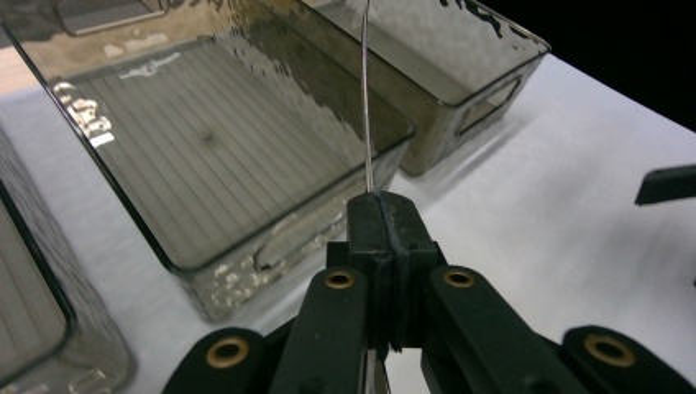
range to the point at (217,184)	25.9 centimetres.
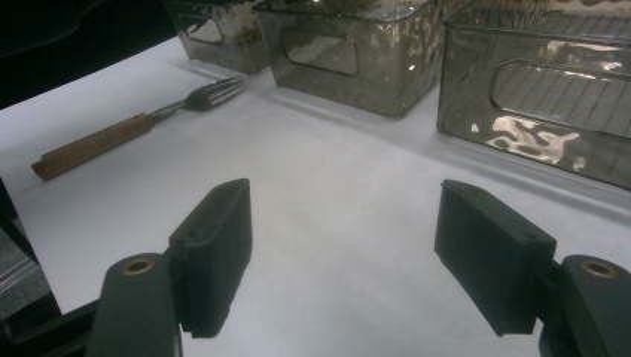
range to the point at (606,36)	30.2 centimetres.
